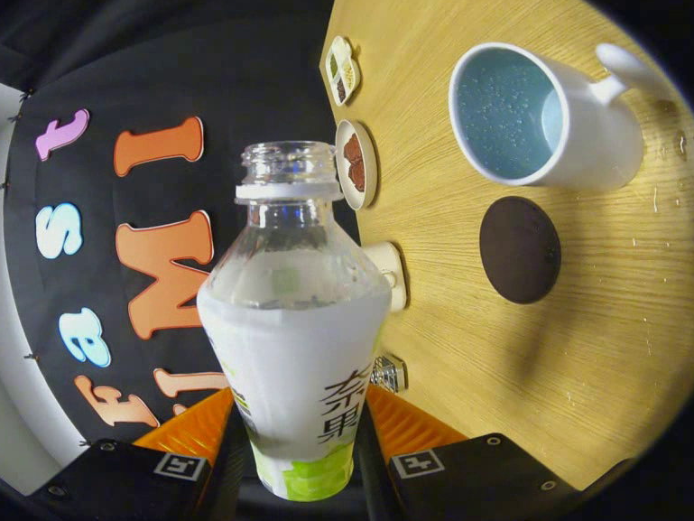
Estimate how far from the lens the spot at pixel (x=311, y=463) is. Answer in m. No need to be exact. 0.10 m
Depth-wise, which is further back, the spot at pixel (x=374, y=334) or the spot at pixel (x=432, y=281)? the spot at pixel (x=432, y=281)
Is the spot at pixel (x=374, y=302) nearer to the point the photo was taken from than the spot at pixel (x=399, y=302)? True or false? true
Report the depth value at the spot at pixel (x=421, y=363). Answer in m. No need to be exact. 0.41 m
